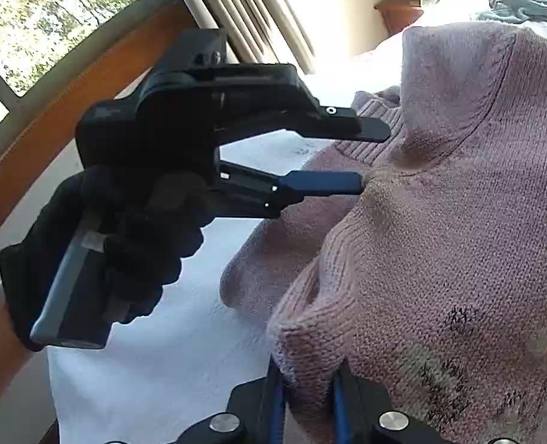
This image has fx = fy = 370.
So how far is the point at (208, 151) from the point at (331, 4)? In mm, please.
1516 millimetres
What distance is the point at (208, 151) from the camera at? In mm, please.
191 millimetres
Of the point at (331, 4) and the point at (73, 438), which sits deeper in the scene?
The point at (331, 4)
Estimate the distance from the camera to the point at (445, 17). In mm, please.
827 millimetres
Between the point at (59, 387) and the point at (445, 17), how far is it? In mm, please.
1176 millimetres
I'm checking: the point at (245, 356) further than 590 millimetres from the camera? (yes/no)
No
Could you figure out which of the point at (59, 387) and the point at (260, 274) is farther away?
The point at (59, 387)
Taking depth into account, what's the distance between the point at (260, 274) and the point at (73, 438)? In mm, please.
281 millimetres
